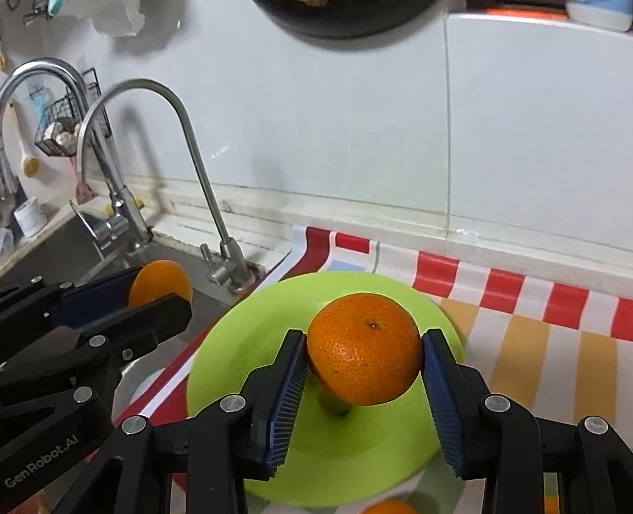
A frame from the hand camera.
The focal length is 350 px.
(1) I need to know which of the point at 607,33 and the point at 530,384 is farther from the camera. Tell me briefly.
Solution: The point at 530,384 is deeper.
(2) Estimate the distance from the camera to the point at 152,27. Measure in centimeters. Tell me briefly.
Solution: Looks like 37.0 centimetres.
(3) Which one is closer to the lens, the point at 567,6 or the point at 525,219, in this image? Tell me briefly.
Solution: It looks like the point at 567,6 is nearer.
